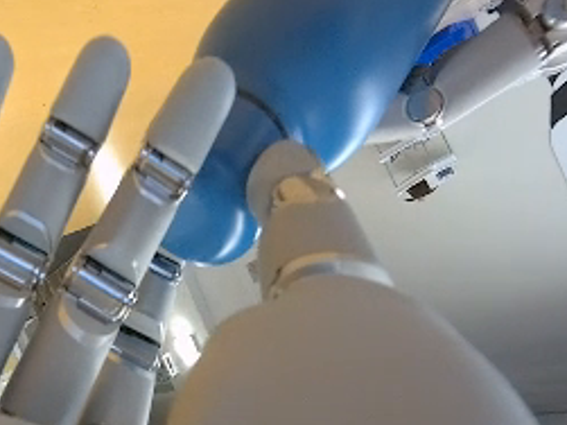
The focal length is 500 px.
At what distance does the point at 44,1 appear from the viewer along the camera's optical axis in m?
0.53

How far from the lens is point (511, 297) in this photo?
491.4 cm

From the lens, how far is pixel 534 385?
4888mm

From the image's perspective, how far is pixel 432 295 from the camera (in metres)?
5.12

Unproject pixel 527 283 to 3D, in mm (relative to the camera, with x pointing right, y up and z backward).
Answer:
(1809, -574, -4864)

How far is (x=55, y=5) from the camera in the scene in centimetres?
55.2

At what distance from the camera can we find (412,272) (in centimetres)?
517.3

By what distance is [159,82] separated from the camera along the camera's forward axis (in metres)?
1.02

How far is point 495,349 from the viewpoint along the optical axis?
16.312 feet

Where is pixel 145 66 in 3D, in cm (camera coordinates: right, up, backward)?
(-23.8, 23.7, -89.0)

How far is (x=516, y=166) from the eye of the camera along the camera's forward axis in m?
4.85
